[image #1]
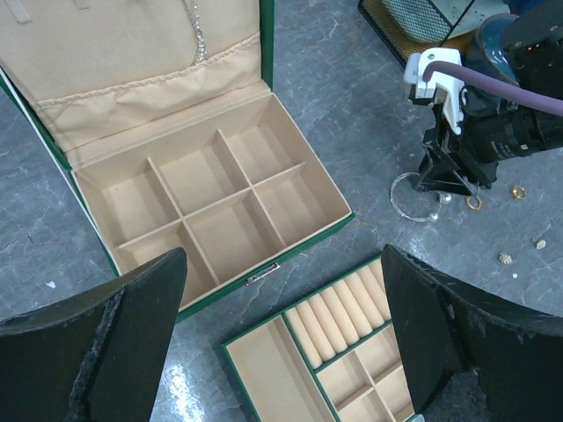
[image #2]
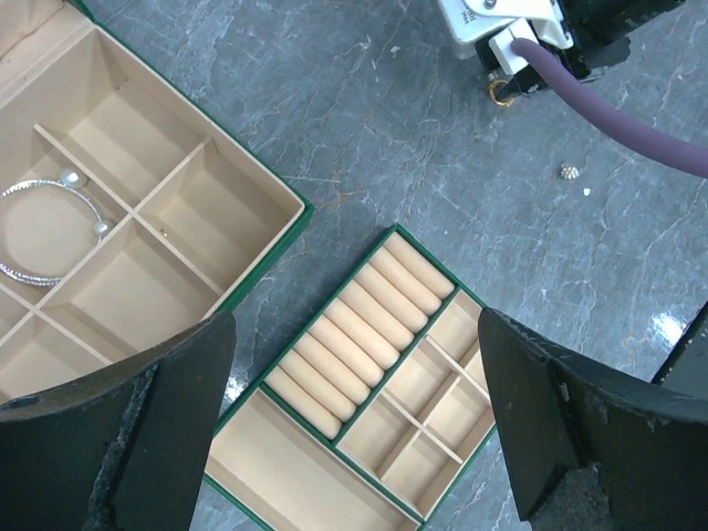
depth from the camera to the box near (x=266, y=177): 27.2 cm
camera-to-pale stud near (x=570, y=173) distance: 36.5 cm
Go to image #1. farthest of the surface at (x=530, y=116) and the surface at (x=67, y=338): the surface at (x=530, y=116)
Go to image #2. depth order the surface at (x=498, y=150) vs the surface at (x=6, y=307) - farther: the surface at (x=498, y=150)
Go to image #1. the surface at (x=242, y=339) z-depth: 34.9 cm
